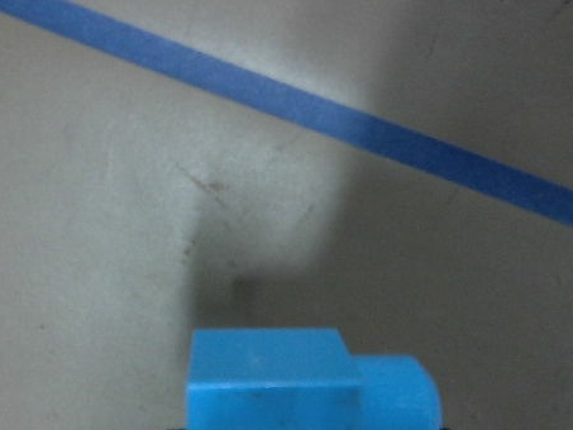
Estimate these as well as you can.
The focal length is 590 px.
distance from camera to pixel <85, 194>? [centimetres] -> ~18.2 centimetres
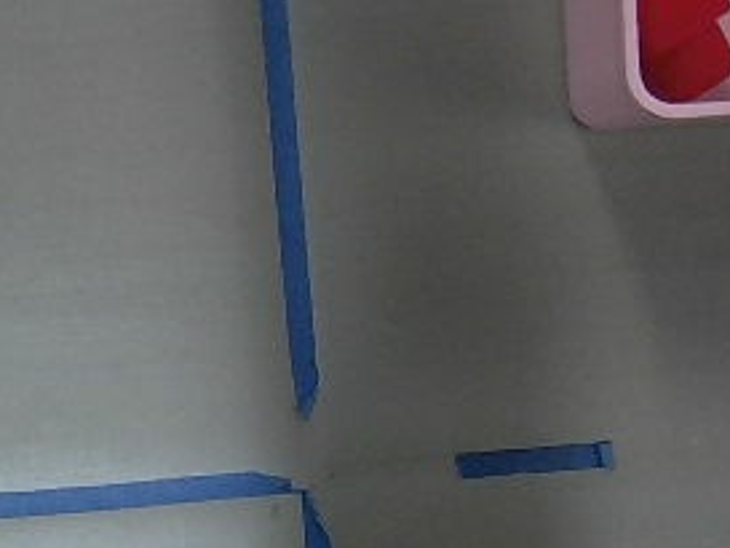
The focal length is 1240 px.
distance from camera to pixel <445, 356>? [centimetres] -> ~47.9 centimetres
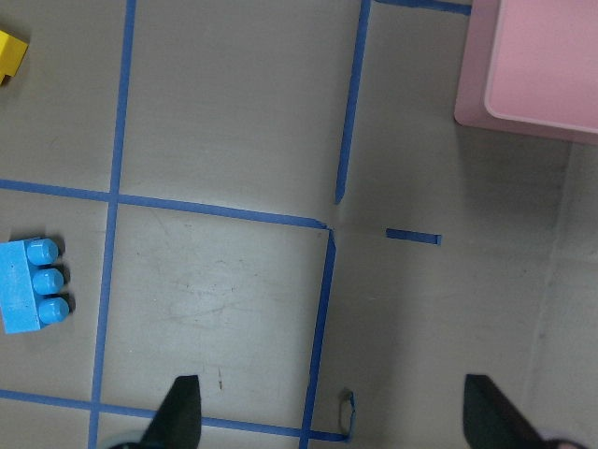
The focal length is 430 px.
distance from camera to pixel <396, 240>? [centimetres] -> ~46.8 centimetres
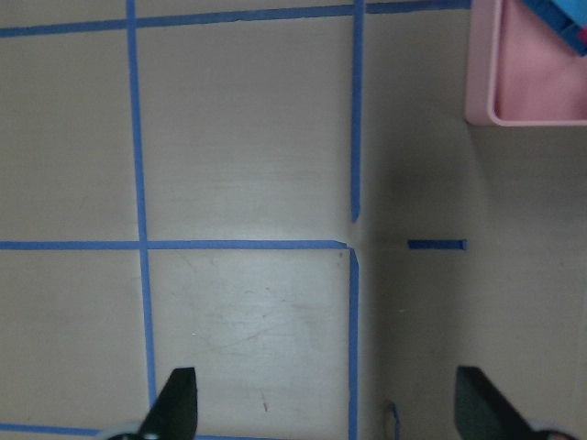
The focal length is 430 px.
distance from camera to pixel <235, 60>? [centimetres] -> ~44.5 centimetres
